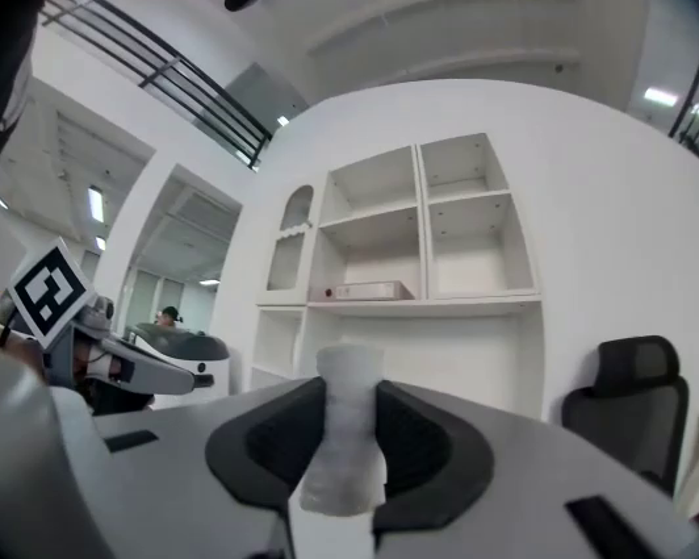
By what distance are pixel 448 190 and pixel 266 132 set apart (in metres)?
2.774

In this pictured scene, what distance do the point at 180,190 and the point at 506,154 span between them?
9.395 ft

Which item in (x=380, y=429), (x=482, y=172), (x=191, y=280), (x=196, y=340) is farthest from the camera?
(x=191, y=280)

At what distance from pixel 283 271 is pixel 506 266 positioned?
86.0 cm

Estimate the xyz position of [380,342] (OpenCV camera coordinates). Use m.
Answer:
(0.125, 0.256, 0.776)

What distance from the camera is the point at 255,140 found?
224.8cm

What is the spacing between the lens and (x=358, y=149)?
123.9 cm

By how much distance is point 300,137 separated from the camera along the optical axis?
180.4 cm

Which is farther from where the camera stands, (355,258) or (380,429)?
(355,258)

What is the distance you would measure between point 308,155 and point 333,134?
279mm

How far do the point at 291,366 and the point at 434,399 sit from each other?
3.263 feet

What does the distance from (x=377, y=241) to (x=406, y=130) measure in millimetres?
853

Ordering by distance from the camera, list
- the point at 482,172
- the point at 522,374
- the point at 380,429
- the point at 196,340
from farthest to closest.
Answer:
the point at 196,340, the point at 482,172, the point at 522,374, the point at 380,429

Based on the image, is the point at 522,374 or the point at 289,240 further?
the point at 289,240

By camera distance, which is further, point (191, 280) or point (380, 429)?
point (191, 280)

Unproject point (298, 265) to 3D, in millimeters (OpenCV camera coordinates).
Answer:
(-199, -57, 768)

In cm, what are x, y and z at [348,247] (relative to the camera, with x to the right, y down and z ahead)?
(-0.4, -15.2, 94.7)

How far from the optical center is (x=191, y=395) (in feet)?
2.468

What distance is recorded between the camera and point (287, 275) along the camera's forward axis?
2.563ft

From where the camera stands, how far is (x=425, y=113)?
106.7 centimetres

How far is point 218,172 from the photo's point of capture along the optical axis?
1.639 meters

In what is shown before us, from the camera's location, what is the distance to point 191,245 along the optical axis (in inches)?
133.26

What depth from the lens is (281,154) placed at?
185.9cm
